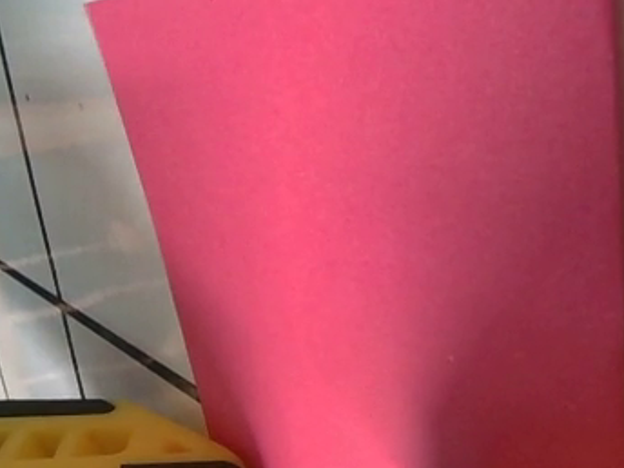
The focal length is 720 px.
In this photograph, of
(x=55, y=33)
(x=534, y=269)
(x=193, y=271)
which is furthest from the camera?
(x=55, y=33)

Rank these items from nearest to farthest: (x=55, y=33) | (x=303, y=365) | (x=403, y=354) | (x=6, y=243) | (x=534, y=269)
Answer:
(x=534, y=269), (x=403, y=354), (x=303, y=365), (x=55, y=33), (x=6, y=243)

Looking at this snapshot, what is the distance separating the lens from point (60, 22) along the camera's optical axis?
15.6cm

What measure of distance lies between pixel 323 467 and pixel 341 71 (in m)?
0.07

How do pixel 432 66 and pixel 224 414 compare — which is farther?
pixel 224 414

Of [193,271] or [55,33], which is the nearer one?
[193,271]

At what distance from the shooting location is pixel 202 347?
0.14 metres

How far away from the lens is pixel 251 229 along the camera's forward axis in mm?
113

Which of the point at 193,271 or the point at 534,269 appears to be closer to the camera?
the point at 534,269

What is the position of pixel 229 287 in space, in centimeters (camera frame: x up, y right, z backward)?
(-0.9, -1.4, -12.5)

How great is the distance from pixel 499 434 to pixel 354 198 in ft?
0.11

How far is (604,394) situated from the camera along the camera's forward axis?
0.07m

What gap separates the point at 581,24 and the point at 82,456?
0.402 feet

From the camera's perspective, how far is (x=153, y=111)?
12.9cm

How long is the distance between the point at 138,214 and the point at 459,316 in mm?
86

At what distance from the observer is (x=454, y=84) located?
0.07 meters

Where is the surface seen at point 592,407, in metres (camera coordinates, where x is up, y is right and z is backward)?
(-0.018, 0.029, -0.070)

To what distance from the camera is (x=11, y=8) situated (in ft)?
0.58

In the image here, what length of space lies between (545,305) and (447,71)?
0.086ft

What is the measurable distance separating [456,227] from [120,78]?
8.0 cm

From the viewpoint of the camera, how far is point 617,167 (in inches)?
2.43

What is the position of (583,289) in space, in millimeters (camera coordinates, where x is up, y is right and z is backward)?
(-5, 27, -68)

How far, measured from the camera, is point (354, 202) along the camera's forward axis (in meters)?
0.09
